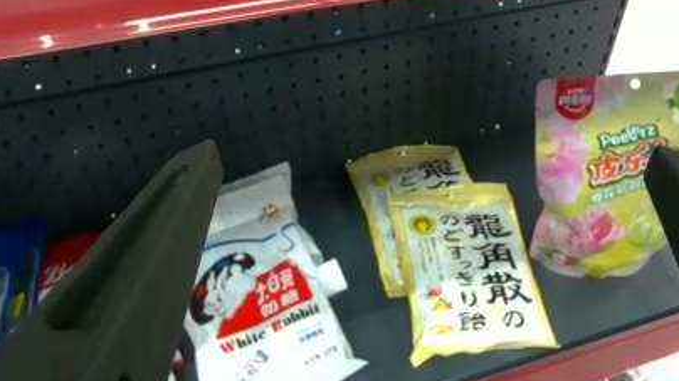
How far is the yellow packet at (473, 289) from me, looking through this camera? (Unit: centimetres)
roughly 51.0 centimetres

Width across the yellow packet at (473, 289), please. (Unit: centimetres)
roughly 12.0 centimetres

